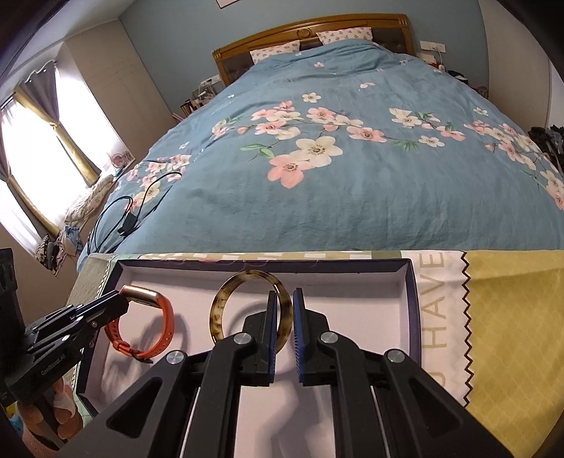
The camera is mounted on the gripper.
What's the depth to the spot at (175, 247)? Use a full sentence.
Along the camera's viewing axis, the spot at (175, 247) is 14.3 inches out.
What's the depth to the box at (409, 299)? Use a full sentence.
Along the camera's viewing axis, the box at (409, 299) is 4.2 inches out.
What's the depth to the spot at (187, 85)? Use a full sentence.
Along the camera's viewing axis, the spot at (187, 85) is 70.2 inches out.
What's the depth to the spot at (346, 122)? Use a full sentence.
Along the camera's viewing axis, the spot at (346, 122) is 17.5 inches out.
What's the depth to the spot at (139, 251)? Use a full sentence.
Along the camera's viewing axis, the spot at (139, 251) is 15.3 inches out.
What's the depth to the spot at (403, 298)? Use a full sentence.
Along the camera's viewing axis, the spot at (403, 298) is 4.7 inches out.
